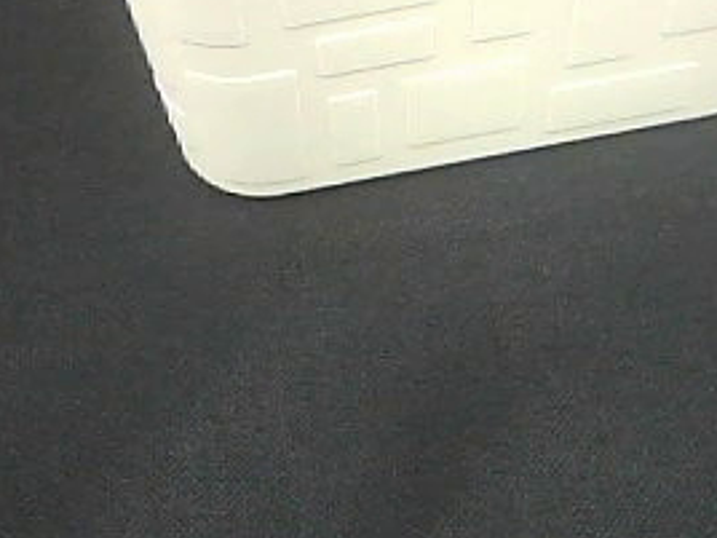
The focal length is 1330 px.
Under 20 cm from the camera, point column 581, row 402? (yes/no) No.
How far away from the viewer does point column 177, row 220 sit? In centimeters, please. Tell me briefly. 46.5 cm.
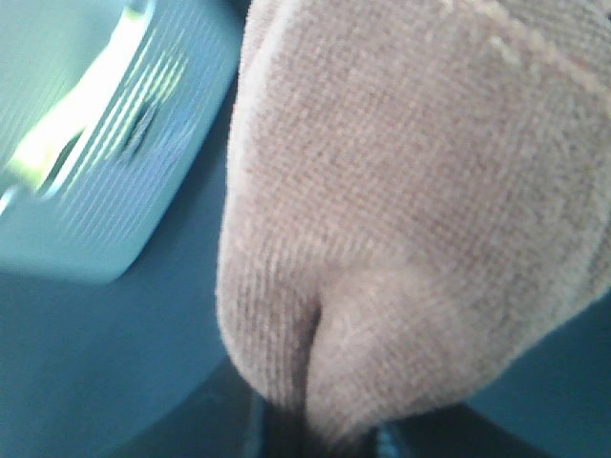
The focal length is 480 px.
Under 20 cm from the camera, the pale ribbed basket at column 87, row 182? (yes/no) No.
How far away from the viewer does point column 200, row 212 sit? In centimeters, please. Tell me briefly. 57.7 cm.
